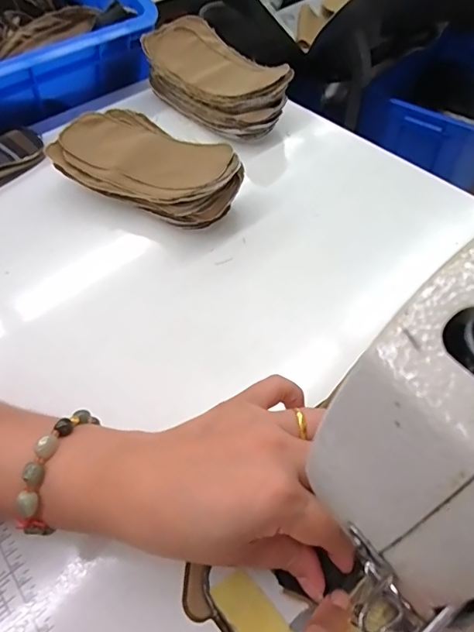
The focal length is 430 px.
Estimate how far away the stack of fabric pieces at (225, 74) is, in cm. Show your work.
Opposite edges: (140, 38), (281, 114)
Physical span ~ 19.6 cm
Span in pixels = sqrt((281 - 140)**2 + (114 - 38)**2) = 160 px
Depth = focal length * physical span / span in pixels = 430 * 19.6 / 160 = 52.7 cm
